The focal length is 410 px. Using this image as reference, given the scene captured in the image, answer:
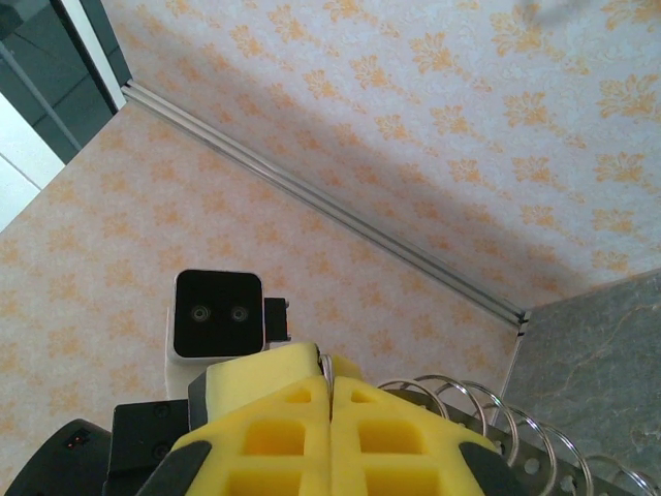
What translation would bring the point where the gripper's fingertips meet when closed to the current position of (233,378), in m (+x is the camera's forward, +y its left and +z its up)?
(0.018, 0.028, -0.002)

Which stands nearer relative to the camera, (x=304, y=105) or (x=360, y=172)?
(x=304, y=105)

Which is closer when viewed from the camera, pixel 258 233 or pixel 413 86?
pixel 413 86

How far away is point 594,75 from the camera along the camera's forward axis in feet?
1.258

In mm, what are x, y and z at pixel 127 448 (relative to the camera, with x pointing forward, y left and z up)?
(141, 73, -72)

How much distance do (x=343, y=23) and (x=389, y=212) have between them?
1.234ft

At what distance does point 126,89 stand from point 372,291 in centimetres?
65.9

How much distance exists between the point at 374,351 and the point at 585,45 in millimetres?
589

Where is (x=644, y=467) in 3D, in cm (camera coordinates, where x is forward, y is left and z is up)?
(41.3, -31.9, -22.9)

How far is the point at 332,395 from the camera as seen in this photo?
8.0cm

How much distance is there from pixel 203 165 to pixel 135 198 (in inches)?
5.83

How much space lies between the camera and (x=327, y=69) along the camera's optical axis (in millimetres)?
549

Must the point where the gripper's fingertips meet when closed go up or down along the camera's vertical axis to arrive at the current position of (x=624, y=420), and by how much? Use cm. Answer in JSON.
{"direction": "down", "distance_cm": 16.8}

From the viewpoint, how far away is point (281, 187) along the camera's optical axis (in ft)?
2.766

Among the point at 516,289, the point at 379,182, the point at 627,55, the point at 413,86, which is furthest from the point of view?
the point at 516,289

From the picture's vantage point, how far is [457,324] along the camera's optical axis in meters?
0.830

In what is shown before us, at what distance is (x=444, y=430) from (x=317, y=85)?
582 millimetres

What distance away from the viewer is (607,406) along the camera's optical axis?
0.493m

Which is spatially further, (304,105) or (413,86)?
(304,105)

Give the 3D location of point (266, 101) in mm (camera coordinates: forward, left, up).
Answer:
(678, 114, 240)

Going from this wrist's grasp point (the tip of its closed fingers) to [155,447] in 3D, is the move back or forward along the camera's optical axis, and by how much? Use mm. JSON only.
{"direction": "forward", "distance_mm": 51}

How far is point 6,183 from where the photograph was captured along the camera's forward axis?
2.108 meters

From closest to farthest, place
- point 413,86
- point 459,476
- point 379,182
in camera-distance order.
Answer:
point 459,476, point 413,86, point 379,182

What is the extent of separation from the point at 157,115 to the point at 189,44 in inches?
9.58

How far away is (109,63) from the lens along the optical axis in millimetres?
2417

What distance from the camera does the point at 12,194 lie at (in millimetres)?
2181

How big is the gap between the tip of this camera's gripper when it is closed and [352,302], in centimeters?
71.7
